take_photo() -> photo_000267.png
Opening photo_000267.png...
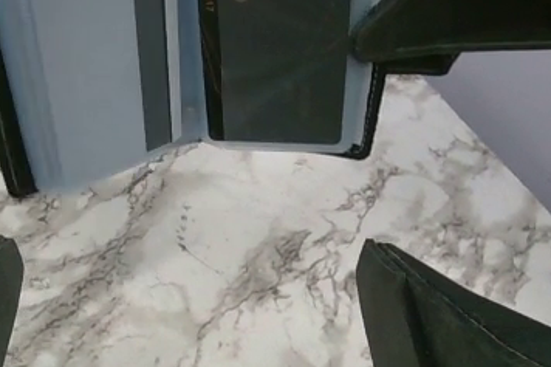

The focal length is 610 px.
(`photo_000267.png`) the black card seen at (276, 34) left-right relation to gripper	Right.
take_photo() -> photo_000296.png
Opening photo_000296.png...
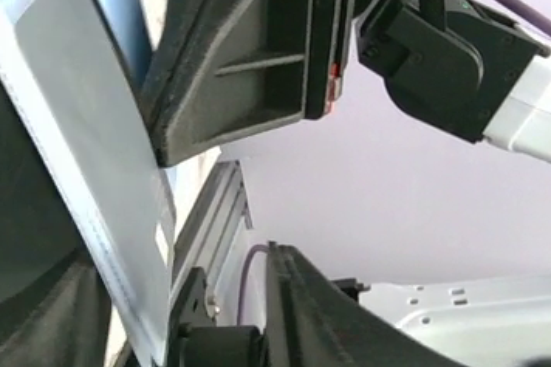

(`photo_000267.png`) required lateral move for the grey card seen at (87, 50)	Left.
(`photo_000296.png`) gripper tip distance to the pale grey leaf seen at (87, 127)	40 millimeters.
